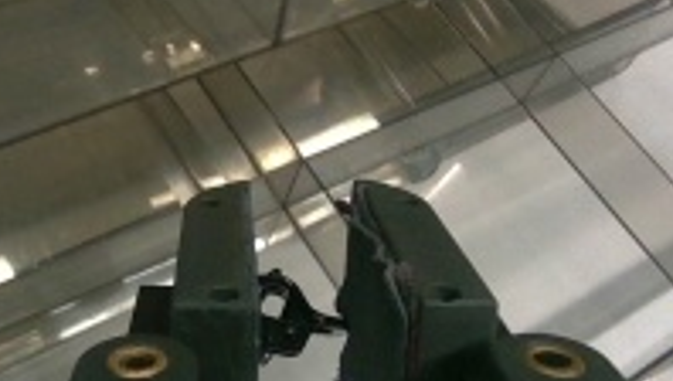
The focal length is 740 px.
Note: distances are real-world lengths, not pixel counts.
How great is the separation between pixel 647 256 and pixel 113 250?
0.149m

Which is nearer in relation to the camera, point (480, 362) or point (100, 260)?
point (480, 362)

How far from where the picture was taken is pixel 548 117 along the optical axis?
0.813ft

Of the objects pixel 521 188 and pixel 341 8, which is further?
pixel 521 188

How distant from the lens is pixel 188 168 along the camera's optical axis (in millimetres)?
201

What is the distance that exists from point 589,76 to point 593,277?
0.080m

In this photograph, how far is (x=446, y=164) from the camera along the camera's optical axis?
0.226 meters

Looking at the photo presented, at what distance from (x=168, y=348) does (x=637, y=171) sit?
0.671 feet

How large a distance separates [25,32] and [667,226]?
0.200 metres

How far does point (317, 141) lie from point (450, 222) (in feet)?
0.144

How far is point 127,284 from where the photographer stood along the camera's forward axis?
178 millimetres

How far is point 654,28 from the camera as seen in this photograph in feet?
0.781

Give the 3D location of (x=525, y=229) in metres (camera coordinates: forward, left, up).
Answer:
(0.219, -0.052, -0.011)

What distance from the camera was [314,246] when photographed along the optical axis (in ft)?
0.645

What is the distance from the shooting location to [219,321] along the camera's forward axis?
76 mm

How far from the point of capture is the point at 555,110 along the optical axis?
25.0 cm

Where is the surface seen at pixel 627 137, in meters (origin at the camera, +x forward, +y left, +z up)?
(0.250, -0.091, 0.016)

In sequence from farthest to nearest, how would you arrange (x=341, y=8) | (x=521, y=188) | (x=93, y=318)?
(x=521, y=188) → (x=93, y=318) → (x=341, y=8)

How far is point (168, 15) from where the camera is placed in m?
0.098

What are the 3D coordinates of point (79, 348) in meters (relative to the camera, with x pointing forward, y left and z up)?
(0.166, 0.060, -0.037)

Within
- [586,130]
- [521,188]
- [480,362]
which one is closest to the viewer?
[480,362]

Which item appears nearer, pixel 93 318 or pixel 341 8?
pixel 341 8
